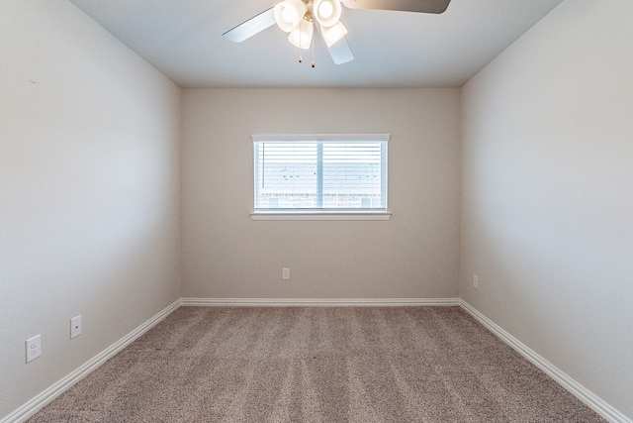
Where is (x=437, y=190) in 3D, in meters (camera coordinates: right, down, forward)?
(1.30, -0.22, 3.13)

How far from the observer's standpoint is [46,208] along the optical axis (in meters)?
1.64

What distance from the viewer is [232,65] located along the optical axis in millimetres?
2598

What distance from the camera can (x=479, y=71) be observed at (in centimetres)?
273

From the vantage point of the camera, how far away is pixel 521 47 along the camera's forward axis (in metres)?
2.15

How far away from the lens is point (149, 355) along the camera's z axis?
2145 millimetres

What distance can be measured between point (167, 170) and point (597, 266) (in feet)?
11.0

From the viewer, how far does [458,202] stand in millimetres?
3139

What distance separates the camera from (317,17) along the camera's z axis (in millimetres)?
1482

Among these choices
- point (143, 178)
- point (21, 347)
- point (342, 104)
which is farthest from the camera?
point (342, 104)

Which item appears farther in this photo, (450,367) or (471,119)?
(471,119)

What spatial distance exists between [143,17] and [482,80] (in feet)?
9.10

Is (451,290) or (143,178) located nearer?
(143,178)

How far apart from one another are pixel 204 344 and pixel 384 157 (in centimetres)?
246

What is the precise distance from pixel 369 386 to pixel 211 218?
2.24 metres

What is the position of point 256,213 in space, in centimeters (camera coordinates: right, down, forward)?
(-64, 2, 314)

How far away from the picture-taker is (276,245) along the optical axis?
3.17 meters

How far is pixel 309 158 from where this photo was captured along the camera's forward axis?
319 centimetres

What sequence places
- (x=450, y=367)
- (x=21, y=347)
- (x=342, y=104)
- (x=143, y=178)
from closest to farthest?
1. (x=21, y=347)
2. (x=450, y=367)
3. (x=143, y=178)
4. (x=342, y=104)

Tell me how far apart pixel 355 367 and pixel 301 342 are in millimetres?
525

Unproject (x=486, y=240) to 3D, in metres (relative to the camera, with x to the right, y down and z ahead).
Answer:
(1.55, 0.26, 2.66)

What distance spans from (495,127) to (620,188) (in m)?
1.22

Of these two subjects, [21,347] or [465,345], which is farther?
[465,345]
